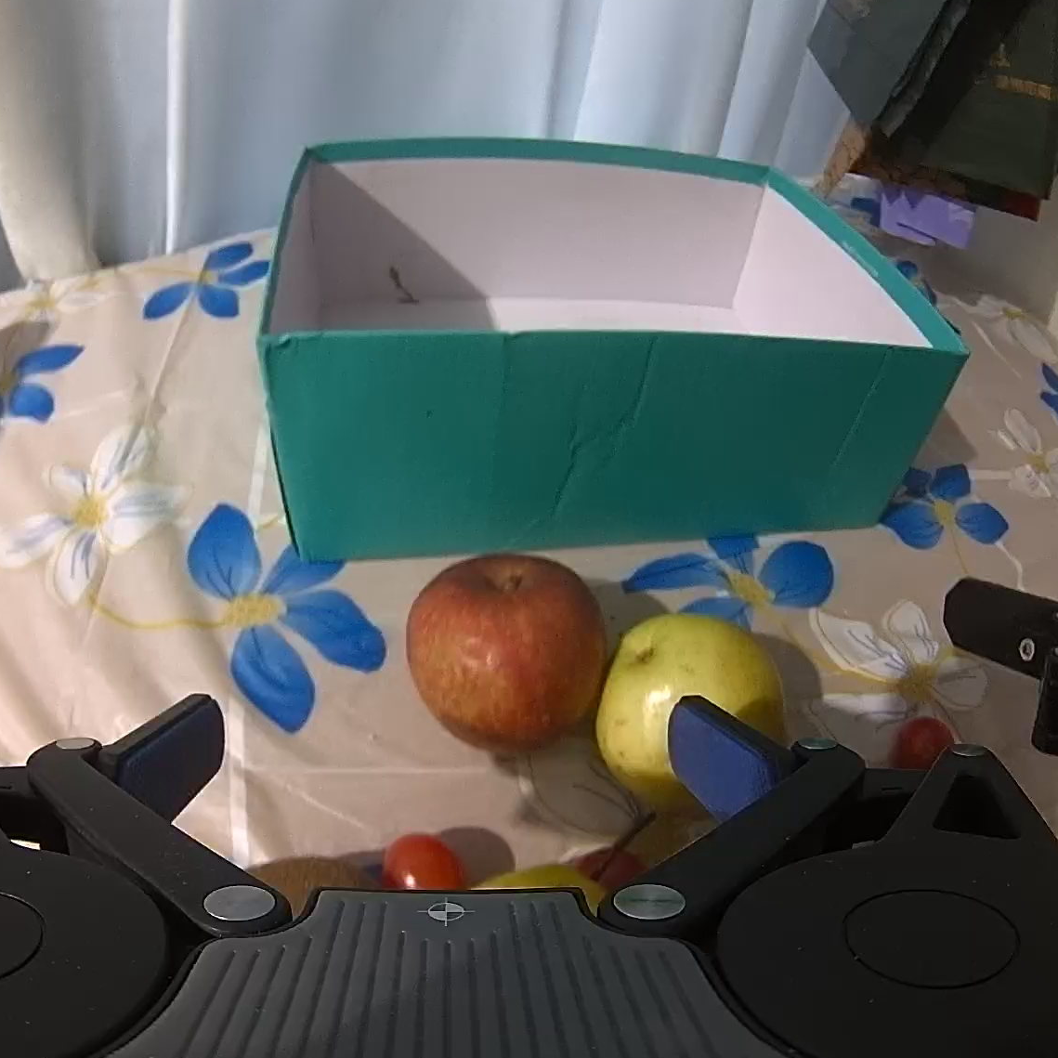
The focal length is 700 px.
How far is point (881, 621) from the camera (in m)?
0.267
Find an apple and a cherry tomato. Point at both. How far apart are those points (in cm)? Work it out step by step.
Apple: pixel (505, 634), depth ≈ 19.5 cm
Cherry tomato: pixel (418, 861), depth ≈ 18.7 cm
Gap across the image ≈ 7.1 cm
Depth gap = 19.5 − 18.7 = 0.8 cm
Total distance = √(gap across the image² + depth gap²) = √(7.1² + 0.8²) = 7.1 cm
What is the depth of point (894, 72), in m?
0.320
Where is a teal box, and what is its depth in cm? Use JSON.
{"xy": [511, 341], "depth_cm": 20.7}
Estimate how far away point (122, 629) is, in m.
0.258
